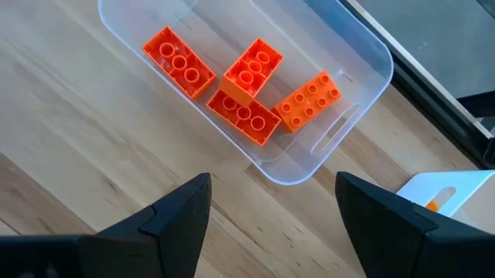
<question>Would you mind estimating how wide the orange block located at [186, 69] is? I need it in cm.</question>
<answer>Around 3.2 cm across.</answer>
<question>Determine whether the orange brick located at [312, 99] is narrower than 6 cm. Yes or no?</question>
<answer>Yes.</answer>
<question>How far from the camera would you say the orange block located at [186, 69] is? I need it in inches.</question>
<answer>9.1 in or so.</answer>
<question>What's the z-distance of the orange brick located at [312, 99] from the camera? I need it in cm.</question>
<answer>It's about 25.1 cm away.</answer>
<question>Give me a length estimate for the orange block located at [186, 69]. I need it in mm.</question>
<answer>About 69 mm, I think.</answer>
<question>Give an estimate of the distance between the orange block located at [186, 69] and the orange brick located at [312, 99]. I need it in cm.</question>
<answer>About 12.5 cm.</answer>
